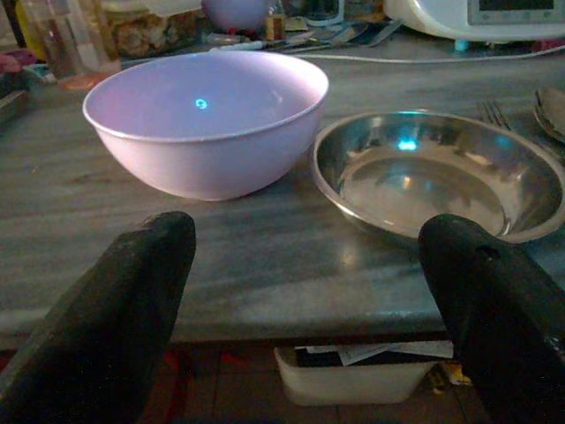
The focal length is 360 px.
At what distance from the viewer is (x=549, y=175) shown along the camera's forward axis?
20.2 centimetres

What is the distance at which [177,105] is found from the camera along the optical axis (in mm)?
267

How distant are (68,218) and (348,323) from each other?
0.612ft

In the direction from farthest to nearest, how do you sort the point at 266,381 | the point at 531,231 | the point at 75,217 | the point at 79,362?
the point at 266,381 → the point at 75,217 → the point at 531,231 → the point at 79,362

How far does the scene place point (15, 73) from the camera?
408mm

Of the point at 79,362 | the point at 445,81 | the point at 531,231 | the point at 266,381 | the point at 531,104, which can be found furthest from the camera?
the point at 266,381

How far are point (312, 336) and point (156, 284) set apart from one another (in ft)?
0.372

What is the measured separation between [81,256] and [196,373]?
746 mm

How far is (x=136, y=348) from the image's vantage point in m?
0.066

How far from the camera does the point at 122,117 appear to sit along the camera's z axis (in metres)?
0.227

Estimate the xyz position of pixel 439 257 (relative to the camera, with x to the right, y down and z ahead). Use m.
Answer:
(0.039, 0.011, 0.091)

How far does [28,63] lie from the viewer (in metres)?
0.421

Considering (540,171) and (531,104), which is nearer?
(540,171)

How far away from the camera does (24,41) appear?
1.497 feet

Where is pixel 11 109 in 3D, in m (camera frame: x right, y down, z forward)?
(-0.276, -0.103, 0.355)

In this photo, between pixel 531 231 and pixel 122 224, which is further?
pixel 122 224

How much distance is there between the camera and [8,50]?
465mm

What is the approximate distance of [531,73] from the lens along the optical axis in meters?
0.409

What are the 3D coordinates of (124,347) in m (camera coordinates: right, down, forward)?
(-0.028, 0.024, 0.062)

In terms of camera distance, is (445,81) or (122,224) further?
(445,81)

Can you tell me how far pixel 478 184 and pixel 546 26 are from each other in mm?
383
